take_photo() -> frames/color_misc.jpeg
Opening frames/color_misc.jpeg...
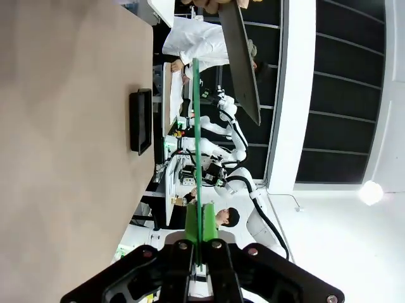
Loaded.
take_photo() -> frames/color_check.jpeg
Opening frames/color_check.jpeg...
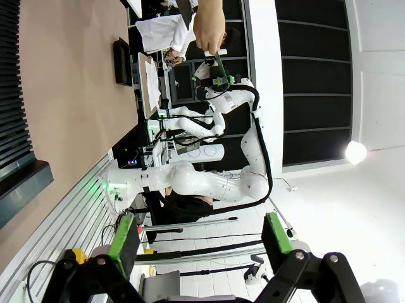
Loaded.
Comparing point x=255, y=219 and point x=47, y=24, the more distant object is point x=255, y=219.
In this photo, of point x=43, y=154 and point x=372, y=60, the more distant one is point x=372, y=60.
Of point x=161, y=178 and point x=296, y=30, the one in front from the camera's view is point x=161, y=178.
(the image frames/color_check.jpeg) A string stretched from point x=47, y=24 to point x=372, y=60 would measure 5.77 metres.
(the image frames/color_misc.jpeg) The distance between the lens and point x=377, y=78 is 4.08 metres.
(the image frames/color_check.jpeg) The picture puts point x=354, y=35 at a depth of 4.23 metres.
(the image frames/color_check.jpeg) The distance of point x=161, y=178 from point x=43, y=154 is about 0.67 metres.
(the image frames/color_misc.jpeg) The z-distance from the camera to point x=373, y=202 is 2.40 metres.
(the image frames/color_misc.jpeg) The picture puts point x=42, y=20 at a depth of 0.20 metres.
